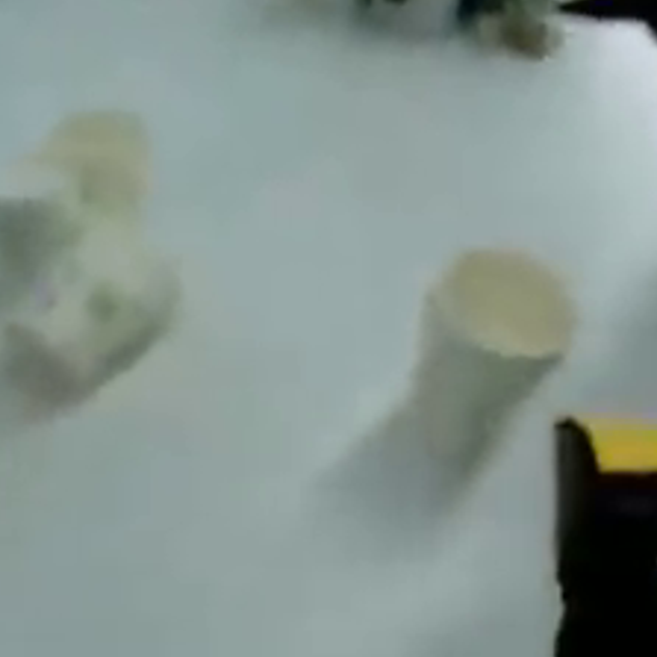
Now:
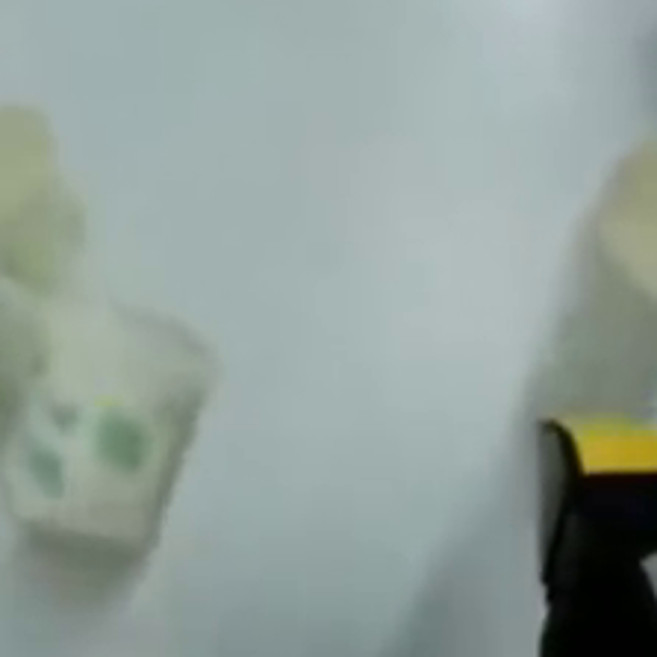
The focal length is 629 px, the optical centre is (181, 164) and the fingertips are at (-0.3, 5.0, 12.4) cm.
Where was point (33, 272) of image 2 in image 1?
[99, 201]
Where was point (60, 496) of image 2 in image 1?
[44, 318]
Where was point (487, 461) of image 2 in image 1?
[356, 441]
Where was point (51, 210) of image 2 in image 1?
[126, 178]
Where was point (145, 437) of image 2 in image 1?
[119, 310]
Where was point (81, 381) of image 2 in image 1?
[95, 259]
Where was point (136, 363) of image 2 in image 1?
[136, 269]
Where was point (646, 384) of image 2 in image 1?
[479, 417]
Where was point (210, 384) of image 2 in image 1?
[175, 328]
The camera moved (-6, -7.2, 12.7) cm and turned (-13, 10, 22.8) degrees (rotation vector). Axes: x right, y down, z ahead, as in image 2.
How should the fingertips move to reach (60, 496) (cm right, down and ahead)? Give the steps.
In image 1: (44, 318)
Lens distortion: too large to triangulate
Estimated depth ≈ 18.9 cm
Right of the camera ≈ -4.1 cm
Down from the camera ≈ 11.2 cm
Offset = (right, down, depth) − fingertips = (-4.1, 11.2, 18.9) − (-0.3, 5.0, 12.4) = (-3.8, 6.2, 6.5) cm
Between the fingers? no
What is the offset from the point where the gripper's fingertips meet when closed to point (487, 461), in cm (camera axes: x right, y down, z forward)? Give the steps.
In image 1: (356, 441)
Lens distortion: too large to triangulate
Estimated depth ≈ 21.1 cm
Right of the camera ≈ 12.3 cm
Down from the camera ≈ 11.9 cm
Offset = (right, down, depth) − fingertips = (12.3, 11.9, 21.1) − (-0.3, 5.0, 12.4) = (12.6, 6.9, 8.7) cm
Between the fingers? no
